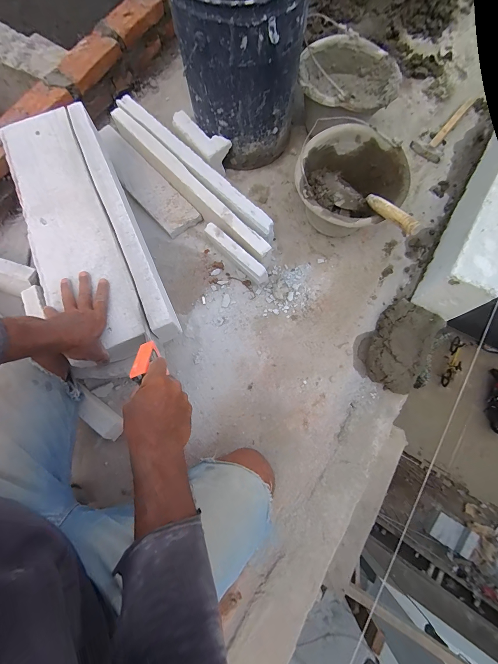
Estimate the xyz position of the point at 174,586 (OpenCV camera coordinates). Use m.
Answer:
(-0.065, 0.223, 0.253)

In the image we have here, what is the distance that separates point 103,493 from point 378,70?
48.86 inches

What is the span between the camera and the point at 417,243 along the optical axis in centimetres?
78.1

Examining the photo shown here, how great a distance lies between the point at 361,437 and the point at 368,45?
39.04 inches

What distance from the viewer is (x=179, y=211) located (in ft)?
2.58

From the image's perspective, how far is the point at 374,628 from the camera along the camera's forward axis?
1699mm

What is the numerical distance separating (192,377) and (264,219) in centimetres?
42.1

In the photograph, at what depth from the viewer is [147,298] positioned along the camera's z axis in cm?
55.4

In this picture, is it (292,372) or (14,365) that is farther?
(292,372)

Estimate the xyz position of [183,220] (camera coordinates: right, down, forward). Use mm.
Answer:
(-176, -300, 782)

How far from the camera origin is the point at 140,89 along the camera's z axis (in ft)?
3.01

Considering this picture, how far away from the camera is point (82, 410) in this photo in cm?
58.6

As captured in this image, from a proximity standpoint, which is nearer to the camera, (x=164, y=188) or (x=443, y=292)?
(x=443, y=292)

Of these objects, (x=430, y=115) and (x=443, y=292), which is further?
(x=430, y=115)

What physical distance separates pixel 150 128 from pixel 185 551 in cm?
91.4

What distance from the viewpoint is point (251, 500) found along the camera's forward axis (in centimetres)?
49.9

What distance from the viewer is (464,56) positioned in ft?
3.13

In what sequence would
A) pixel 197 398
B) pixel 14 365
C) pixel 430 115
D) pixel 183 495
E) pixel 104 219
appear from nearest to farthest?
1. pixel 183 495
2. pixel 14 365
3. pixel 104 219
4. pixel 197 398
5. pixel 430 115

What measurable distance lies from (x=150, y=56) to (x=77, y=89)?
0.29 metres

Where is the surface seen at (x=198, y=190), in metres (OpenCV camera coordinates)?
(-0.128, -0.360, 0.738)

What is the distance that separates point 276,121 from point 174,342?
2.021ft

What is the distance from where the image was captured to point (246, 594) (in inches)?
23.41

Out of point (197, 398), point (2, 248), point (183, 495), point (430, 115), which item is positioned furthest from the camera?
point (430, 115)
